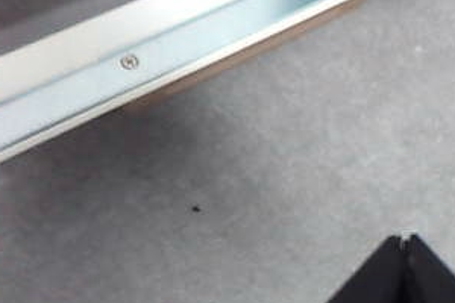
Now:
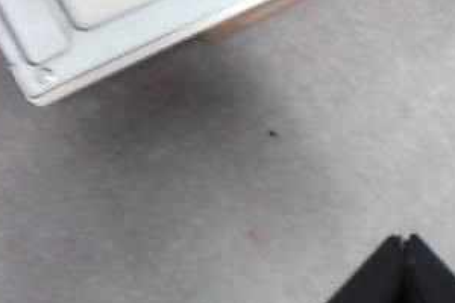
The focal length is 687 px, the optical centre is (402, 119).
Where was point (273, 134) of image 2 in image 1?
[196, 209]
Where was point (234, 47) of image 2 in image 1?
[156, 117]
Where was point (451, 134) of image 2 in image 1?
[382, 205]
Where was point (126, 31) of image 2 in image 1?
[38, 107]
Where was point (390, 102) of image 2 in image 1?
[320, 173]
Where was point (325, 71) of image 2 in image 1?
[253, 142]
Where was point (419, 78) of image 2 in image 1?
[350, 147]
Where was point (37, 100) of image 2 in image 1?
out of view
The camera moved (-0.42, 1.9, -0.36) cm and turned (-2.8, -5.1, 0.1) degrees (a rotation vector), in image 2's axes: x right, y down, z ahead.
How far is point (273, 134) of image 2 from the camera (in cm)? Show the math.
Same point in image 1: (196, 209)
Lens distortion: small
Without the rotation = (196, 209) rotated by (2.8, 5.1, -0.1) degrees = (262, 174)
Shift in y = 174 − 134 = 40 px
Pixels from centre = 174 − 119 = 55 px
Depth = (focal length × move down − pixels from centre × move ahead) ÷ shift = (687 × 1.9 − 55 × (-0.36)) ÷ 40 = (1305.3 − (-19.8)) ÷ 40 = 1325.1 ÷ 40 = 33.1 cm
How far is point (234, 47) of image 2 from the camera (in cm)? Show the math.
Same point in image 1: (156, 117)
Lens distortion: small
Without the rotation = (156, 117) rotated by (2.8, 5.1, -0.1) degrees = (223, 84)
Shift in y = 84 − 47 = 37 px
Pixels from centre = 84 − 119 = -35 px
Depth = (focal length × move down − pixels from centre × move ahead) ÷ shift = (687 × 1.9 − (-35) × (-0.36)) ÷ 37 = (1305.3 − 12.6) ÷ 37 = 1292.7 ÷ 37 = 34.9 cm
